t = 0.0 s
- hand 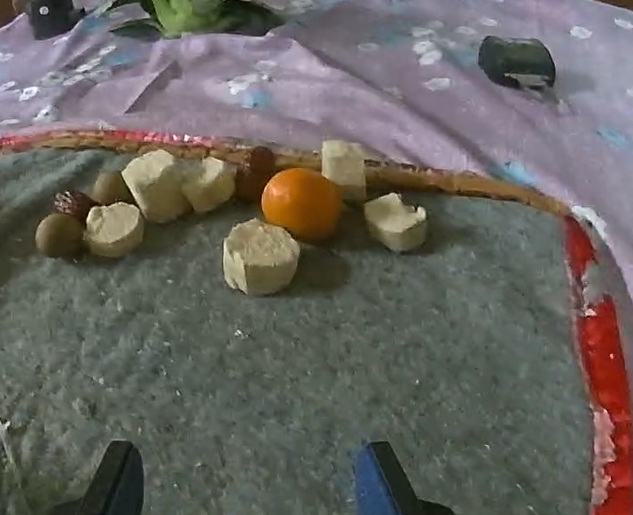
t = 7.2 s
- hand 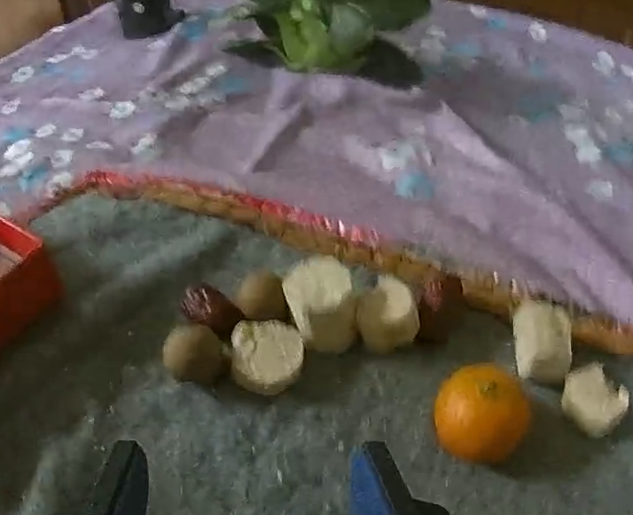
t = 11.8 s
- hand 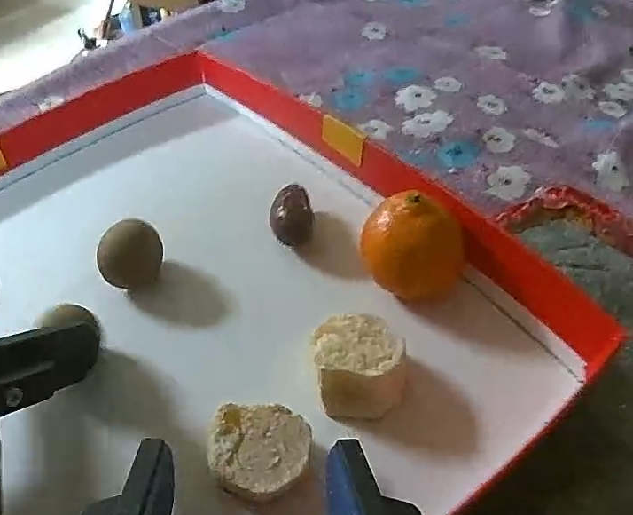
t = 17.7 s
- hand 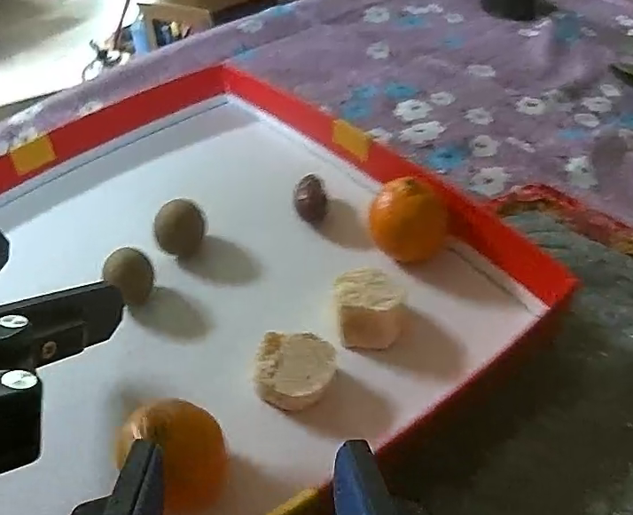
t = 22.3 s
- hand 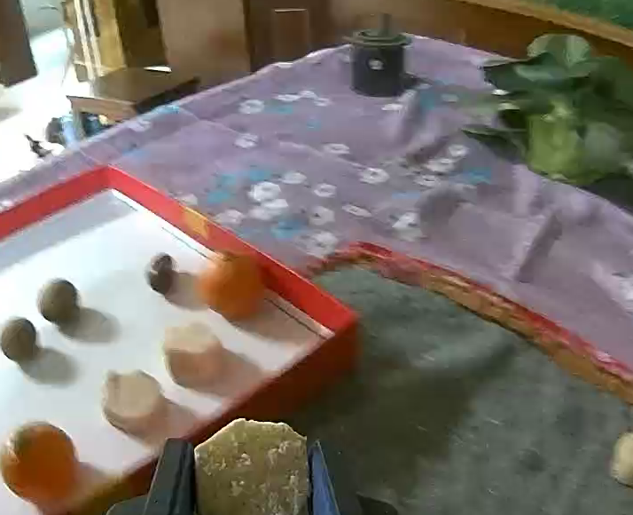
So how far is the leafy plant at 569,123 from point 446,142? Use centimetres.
11.8 cm.
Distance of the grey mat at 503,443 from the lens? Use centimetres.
22.3 cm.
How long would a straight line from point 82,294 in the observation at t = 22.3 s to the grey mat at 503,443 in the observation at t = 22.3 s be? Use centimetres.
24.2 cm.
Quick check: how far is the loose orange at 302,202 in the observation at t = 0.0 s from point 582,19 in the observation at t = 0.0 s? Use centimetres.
44.0 cm.
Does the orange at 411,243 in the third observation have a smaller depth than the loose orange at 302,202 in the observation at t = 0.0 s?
Yes.
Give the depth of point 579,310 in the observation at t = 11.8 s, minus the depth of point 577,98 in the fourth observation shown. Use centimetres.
-20.2 cm.
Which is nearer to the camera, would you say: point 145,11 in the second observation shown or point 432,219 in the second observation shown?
Point 432,219 in the second observation shown.
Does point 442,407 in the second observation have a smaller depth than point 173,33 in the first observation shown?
Yes.
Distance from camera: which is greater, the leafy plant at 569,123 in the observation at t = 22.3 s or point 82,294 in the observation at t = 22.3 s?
The leafy plant at 569,123 in the observation at t = 22.3 s.
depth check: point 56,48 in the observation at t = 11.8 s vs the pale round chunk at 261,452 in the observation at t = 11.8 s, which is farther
Point 56,48 in the observation at t = 11.8 s.
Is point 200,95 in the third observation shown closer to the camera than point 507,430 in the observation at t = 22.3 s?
No.
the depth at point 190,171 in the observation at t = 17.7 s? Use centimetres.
28.8 cm.
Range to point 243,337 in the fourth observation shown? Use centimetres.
20.3 cm.
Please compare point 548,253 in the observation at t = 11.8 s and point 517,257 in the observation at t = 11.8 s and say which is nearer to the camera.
Point 517,257 in the observation at t = 11.8 s.
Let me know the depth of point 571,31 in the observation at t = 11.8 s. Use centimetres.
36.1 cm.
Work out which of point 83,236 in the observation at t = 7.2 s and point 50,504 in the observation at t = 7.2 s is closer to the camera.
Point 50,504 in the observation at t = 7.2 s.
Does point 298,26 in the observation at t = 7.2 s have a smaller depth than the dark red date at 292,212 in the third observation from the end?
No.
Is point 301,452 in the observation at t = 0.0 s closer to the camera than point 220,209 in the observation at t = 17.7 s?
Yes.
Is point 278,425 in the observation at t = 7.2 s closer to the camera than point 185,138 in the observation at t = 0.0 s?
Yes.
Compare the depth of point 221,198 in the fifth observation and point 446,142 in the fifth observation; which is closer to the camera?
Point 221,198 in the fifth observation.
